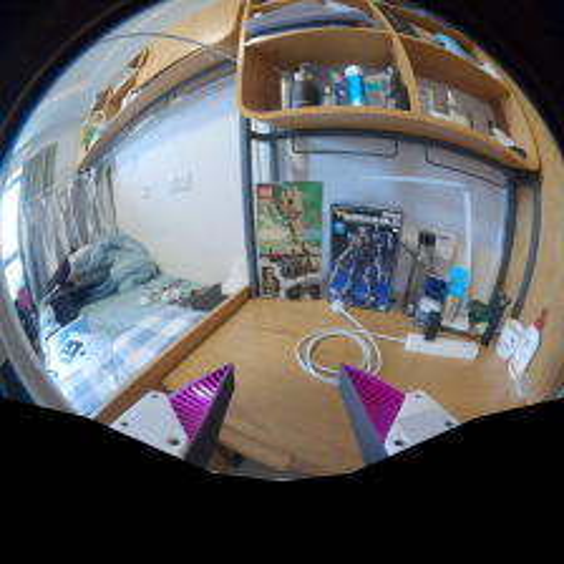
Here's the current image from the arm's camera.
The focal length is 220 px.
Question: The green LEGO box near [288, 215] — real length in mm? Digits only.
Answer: 344

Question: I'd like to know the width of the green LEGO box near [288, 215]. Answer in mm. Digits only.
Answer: 177

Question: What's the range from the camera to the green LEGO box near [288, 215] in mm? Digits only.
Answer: 607

